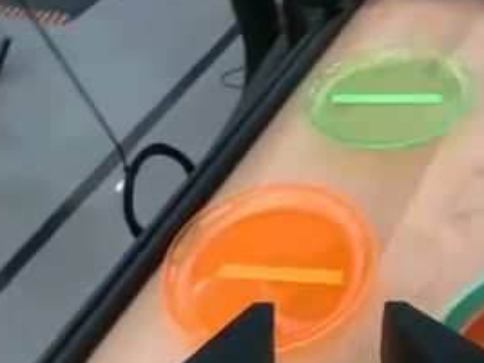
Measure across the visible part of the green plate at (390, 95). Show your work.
True span ~ 15.6 cm
Edge pixels: (307, 97), (474, 97)
Span in pixels = 474 - 307 = 167 px
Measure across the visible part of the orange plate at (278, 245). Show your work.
True span ~ 15.8 cm
Edge pixels: (164, 268), (374, 268)
Span in pixels = 374 - 164 = 210 px
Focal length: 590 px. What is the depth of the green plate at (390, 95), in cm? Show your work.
Distance from the camera = focal length * true span / span in pixels = 590 * 15.6 / 167 = 55.1 cm
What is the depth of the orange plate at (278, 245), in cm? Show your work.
Distance from the camera = focal length * true span / span in pixels = 590 * 15.8 / 210 = 44.4 cm
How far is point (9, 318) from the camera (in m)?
1.649
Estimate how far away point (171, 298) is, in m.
0.427
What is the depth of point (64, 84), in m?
2.514
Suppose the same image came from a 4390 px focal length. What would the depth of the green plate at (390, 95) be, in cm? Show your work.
Distance from the camera = focal length * true span / span in pixels = 4390 * 15.6 / 167 = 410.1 cm
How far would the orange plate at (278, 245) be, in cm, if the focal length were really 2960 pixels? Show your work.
Distance from the camera = focal length * true span / span in pixels = 2960 * 15.8 / 210 = 222.7 cm
